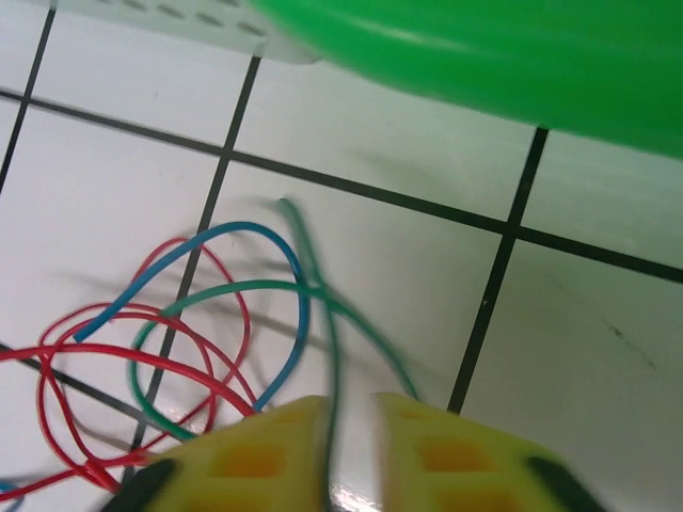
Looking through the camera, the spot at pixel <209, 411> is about 6 inches away.
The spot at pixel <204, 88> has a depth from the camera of 6 inches.
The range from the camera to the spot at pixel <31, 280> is 7 inches.
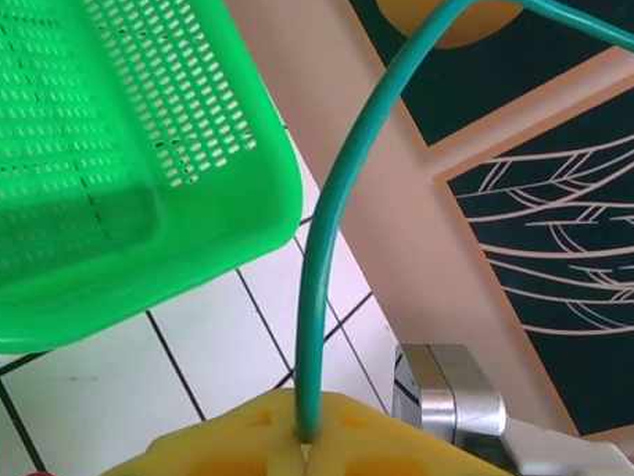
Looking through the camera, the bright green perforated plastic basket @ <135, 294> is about 8 inches away.
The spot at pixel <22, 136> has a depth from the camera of 12 inches.
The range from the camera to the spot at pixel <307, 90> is 25 inches.
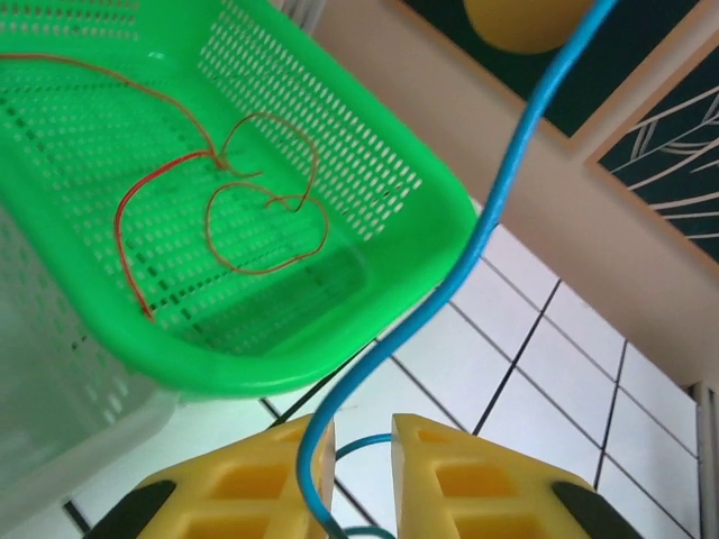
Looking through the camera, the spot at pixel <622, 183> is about 20 inches away.
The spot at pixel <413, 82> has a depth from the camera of 24 inches.
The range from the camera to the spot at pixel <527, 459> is 3 inches.
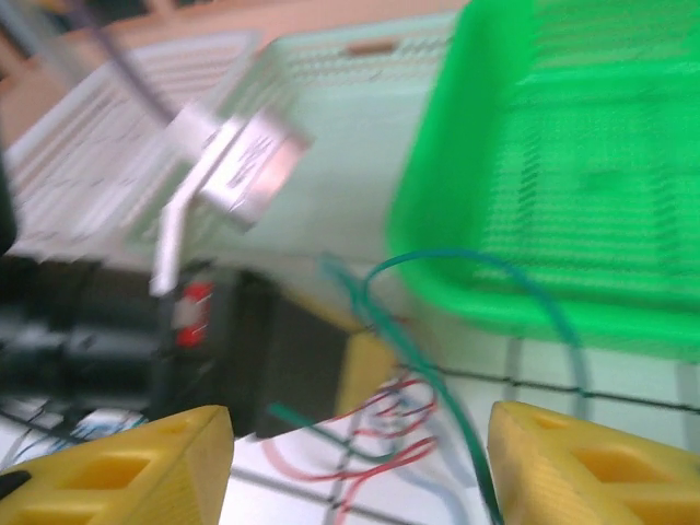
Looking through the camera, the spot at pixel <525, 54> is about 17 inches away.
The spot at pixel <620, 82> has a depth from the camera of 17 inches.
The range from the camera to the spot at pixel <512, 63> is 18 inches.
